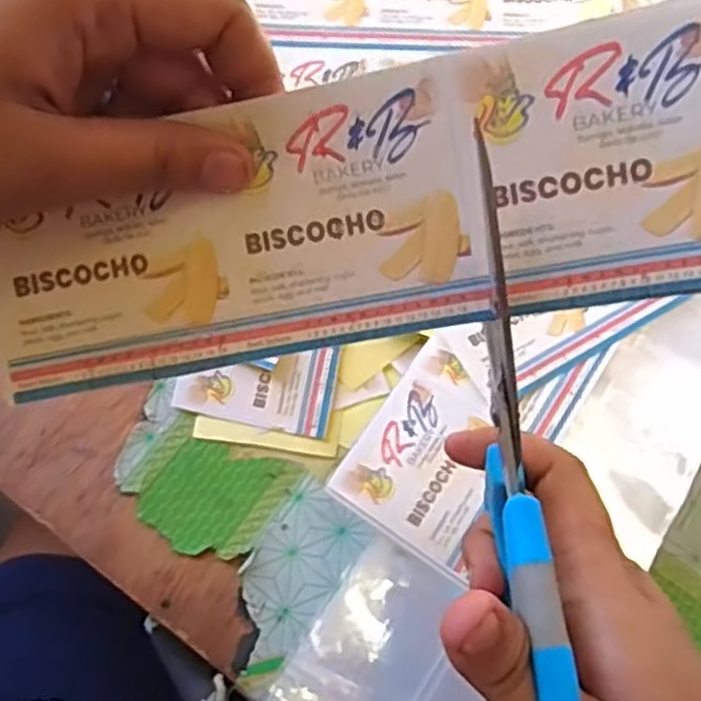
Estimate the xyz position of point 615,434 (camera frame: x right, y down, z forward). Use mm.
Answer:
(119, 38, 364)

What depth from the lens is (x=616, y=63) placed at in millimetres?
199

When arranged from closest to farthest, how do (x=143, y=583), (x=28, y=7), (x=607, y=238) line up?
1. (x=28, y=7)
2. (x=607, y=238)
3. (x=143, y=583)

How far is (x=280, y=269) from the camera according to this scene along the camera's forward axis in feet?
0.722

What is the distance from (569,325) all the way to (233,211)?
0.686 ft

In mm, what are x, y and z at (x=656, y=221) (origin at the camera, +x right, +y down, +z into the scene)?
(78, -33, 208)

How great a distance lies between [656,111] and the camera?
20.0cm

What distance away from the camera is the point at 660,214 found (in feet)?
0.680

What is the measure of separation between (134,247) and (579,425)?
229 mm

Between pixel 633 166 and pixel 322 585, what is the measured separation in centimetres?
22.8

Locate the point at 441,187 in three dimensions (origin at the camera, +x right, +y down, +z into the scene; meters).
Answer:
(0.024, -0.044, 0.212)

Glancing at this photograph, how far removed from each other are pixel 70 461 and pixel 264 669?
0.422 feet

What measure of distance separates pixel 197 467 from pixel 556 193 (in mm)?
219

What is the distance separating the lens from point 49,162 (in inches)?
7.14

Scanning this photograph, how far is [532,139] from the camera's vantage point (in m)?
0.206

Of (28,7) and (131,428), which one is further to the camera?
(131,428)

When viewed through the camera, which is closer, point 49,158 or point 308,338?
point 49,158

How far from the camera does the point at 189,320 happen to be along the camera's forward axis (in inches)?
8.59

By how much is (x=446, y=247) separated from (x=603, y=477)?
7.30 inches

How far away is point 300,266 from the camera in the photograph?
22.0cm

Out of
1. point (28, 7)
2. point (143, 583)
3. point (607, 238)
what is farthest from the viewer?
point (143, 583)

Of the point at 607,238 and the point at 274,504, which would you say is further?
the point at 274,504

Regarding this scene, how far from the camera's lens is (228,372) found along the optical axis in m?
0.373
